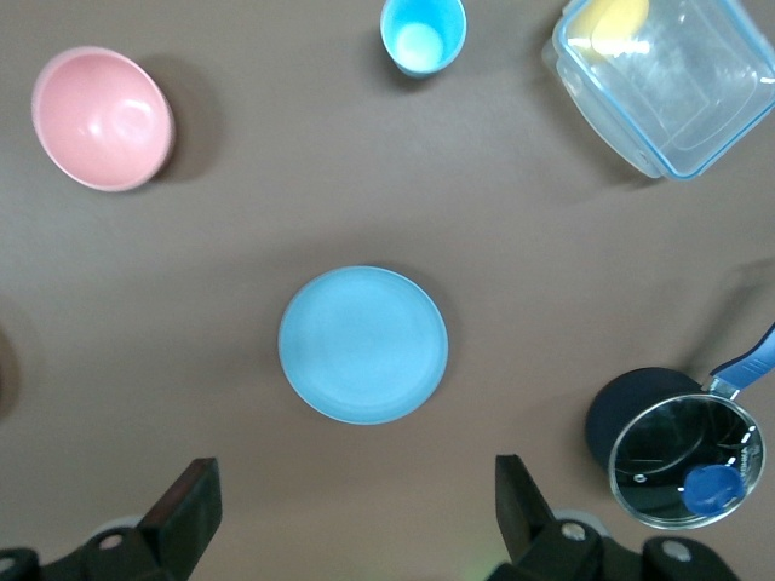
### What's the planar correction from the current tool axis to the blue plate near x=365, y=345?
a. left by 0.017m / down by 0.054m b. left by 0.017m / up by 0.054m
a

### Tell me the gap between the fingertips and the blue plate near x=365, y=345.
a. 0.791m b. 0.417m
b

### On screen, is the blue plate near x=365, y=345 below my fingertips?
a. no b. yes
a

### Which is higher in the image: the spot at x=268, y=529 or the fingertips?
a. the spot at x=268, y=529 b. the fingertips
b

